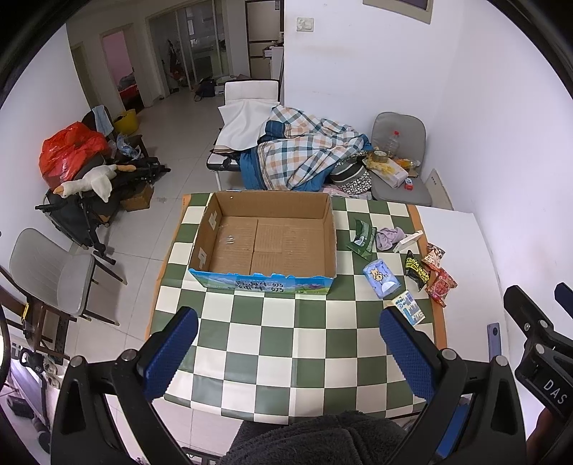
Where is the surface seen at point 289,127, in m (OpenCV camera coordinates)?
(0.007, -0.674, 1.154)

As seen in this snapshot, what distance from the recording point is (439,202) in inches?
41.35

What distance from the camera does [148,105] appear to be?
3.16 meters

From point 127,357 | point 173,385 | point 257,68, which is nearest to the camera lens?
point 127,357

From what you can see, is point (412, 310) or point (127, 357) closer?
point (127, 357)

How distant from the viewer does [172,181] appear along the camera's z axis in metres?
1.83

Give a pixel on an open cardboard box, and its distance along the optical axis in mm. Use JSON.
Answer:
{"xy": [263, 239], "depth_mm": 627}

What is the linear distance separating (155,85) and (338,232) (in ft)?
16.01

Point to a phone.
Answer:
[494,338]

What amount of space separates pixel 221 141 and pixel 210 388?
1.37 metres

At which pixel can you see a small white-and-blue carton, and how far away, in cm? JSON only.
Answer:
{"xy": [410, 307], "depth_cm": 47.9}

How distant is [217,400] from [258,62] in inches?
163.96

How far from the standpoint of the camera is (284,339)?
49.2cm

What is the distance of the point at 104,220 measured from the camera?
1.47 metres

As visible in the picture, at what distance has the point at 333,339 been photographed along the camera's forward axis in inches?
19.28

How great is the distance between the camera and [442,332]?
476mm

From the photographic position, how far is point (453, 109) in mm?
794

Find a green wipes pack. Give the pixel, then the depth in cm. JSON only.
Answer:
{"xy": [361, 238], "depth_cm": 58.7}

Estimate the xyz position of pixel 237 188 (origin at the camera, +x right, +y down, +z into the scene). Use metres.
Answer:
(-0.417, -0.451, 1.740)

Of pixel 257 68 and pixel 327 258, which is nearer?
pixel 327 258

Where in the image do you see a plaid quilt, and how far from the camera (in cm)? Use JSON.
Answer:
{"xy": [304, 153], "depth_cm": 111.8}

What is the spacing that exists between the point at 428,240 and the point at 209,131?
8.443 ft

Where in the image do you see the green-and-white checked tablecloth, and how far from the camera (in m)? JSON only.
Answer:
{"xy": [286, 339], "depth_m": 0.491}
